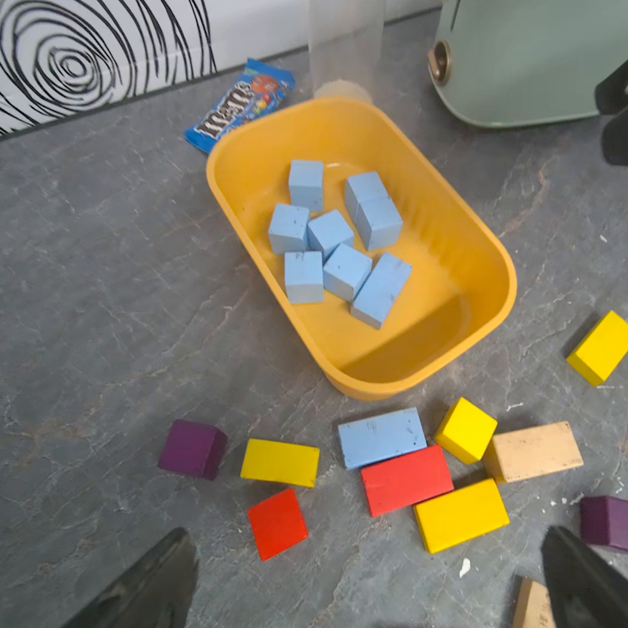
To line the yellow block at x=465, y=514 up with the gripper, the robot's other arm would have to move it in this image to the left.
Out of the light-blue block at x=379, y=437 and the yellow tray at x=457, y=298, the one positioned farther from the gripper's fingertips is the yellow tray.
Keeping the gripper fixed, to line up with it the red block at x=409, y=479 would have to be pushed in this view to the left.
Along the image's vertical axis, the red block at x=409, y=479 is displaced from the yellow tray at x=457, y=298 in this direction: down.
